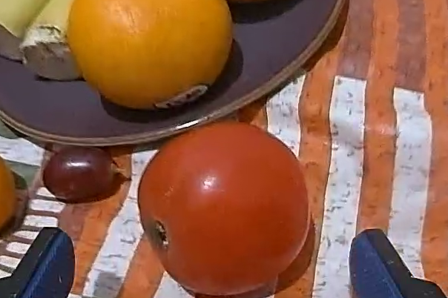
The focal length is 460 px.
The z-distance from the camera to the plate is 18.9 cm.
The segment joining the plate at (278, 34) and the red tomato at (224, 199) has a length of 9.8 cm.
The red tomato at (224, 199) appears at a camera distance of 11.3 cm.
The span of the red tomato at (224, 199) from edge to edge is 4.6 cm.
